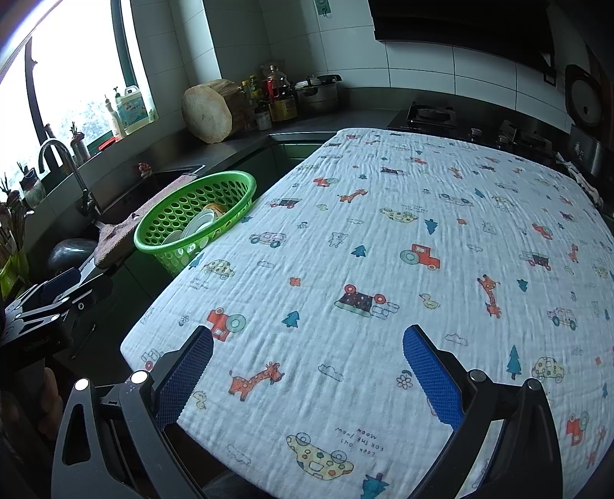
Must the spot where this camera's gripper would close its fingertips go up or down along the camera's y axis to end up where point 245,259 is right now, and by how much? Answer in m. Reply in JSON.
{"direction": "up", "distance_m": 0.039}

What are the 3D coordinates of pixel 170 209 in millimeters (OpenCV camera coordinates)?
(-323, -125, 488)

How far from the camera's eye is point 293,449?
0.129 metres

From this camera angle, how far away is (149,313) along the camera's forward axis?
0.244 m

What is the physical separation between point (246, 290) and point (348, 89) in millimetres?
1212

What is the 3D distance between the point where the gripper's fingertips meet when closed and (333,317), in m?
0.083

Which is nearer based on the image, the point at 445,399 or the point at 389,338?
the point at 445,399

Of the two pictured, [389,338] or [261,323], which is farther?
[261,323]

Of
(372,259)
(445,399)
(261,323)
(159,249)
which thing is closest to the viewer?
(445,399)

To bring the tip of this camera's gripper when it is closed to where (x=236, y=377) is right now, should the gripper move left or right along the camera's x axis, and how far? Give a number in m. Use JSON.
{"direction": "left", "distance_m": 0.061}

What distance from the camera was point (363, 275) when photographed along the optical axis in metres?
0.235

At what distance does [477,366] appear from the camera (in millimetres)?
141

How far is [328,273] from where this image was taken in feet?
0.804

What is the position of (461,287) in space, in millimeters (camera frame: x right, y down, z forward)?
(155, 26, 198)

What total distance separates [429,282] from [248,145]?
2.542 feet

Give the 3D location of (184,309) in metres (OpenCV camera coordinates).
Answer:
(-0.139, 0.054, 0.240)

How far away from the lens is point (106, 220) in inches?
26.85

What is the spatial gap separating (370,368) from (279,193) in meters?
0.316

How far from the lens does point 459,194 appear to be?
12.21 inches

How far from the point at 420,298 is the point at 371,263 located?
0.218 feet

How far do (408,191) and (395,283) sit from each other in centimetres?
19.0

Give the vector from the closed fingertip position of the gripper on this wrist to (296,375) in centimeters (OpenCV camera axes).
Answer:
(-0.9, 5.4, 4.4)

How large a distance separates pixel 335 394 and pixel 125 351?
0.244 m

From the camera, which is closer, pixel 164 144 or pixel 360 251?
pixel 360 251

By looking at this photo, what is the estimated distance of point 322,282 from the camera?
0.239m

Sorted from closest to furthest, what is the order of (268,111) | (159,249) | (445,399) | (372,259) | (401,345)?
(445,399) < (401,345) < (372,259) < (159,249) < (268,111)

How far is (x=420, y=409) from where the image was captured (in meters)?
0.133
